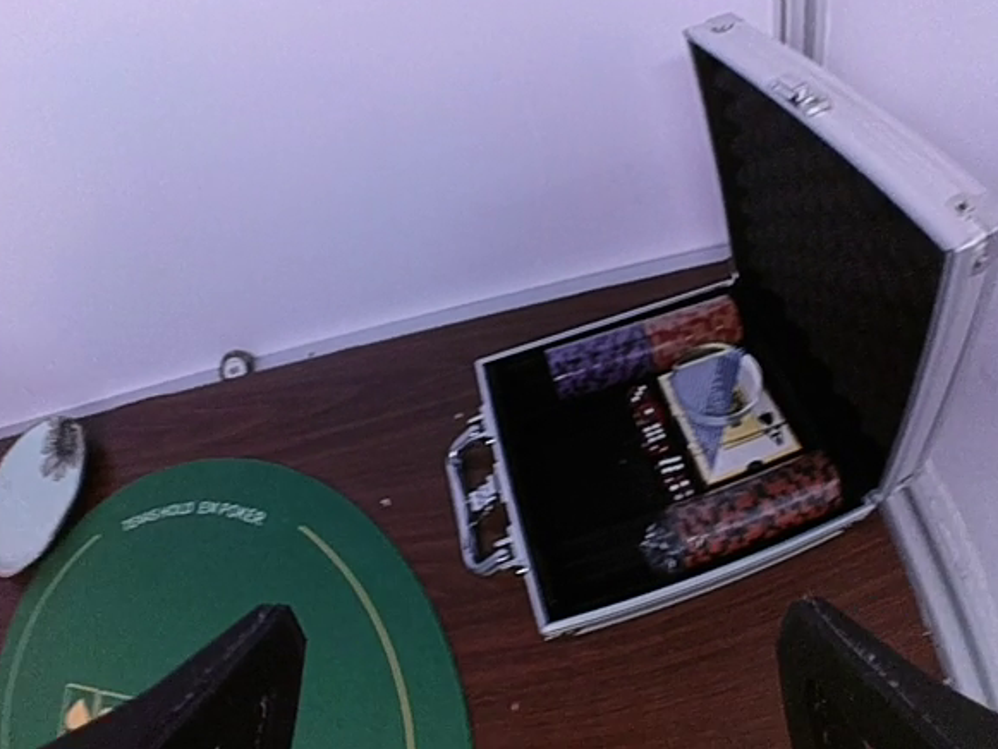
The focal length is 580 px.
The gripper's remaining advance to be level with the silver-and-black case at (505, 511) is 22.0cm.
In this image, the silver-and-black case at (505, 511) sits on the gripper's left.
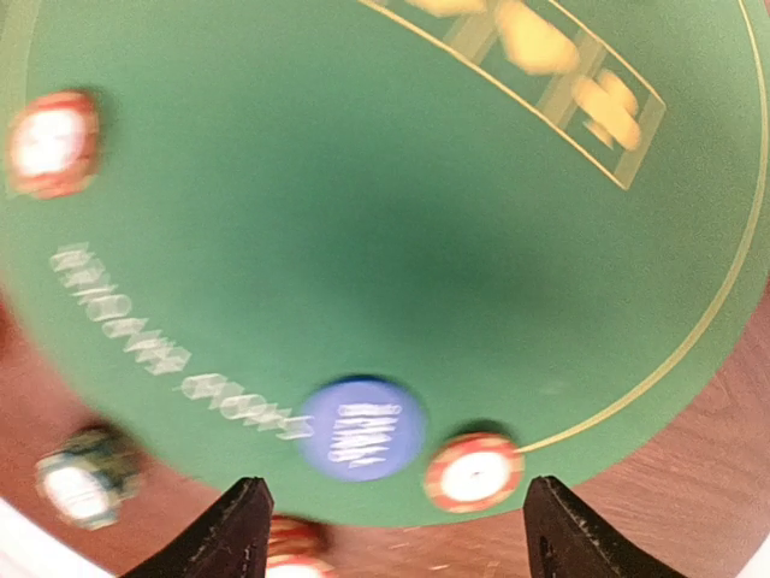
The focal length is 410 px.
The gripper's remaining advance to be level with the red-orange chip at (473, 472) is 5.5cm.
In this image, the red-orange chip at (473, 472) sits on the gripper's right.
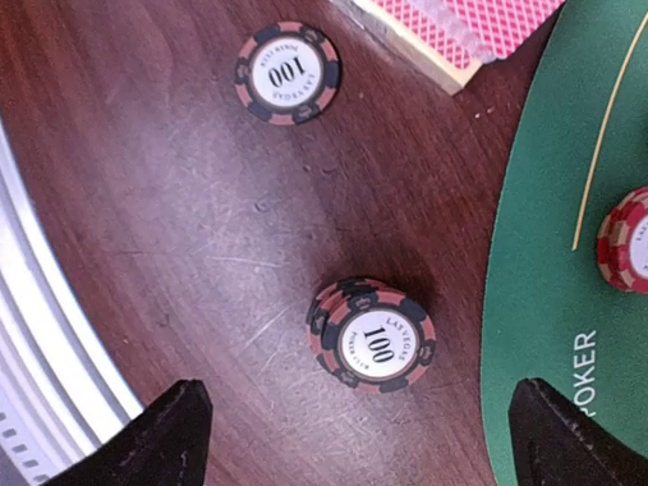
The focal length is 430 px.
The gripper's remaining advance to be level with the red chip at (643, 239) is 5.9cm.
In this image, the red chip at (643, 239) sits on the gripper's right.
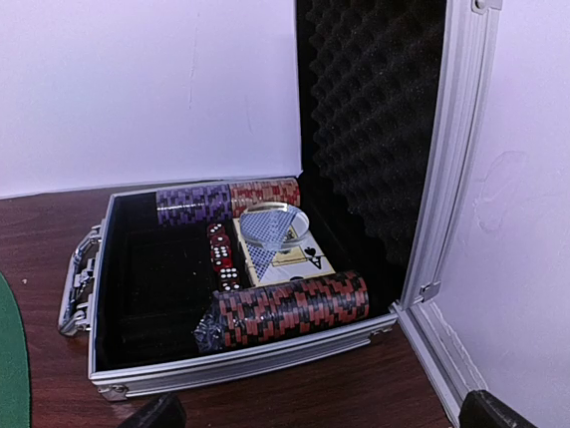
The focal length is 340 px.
The gripper's remaining advance to be level with the silver-and-black case at (244, 364) is 8.4cm.
In this image, the deck at (284, 261) sits on the gripper's left.
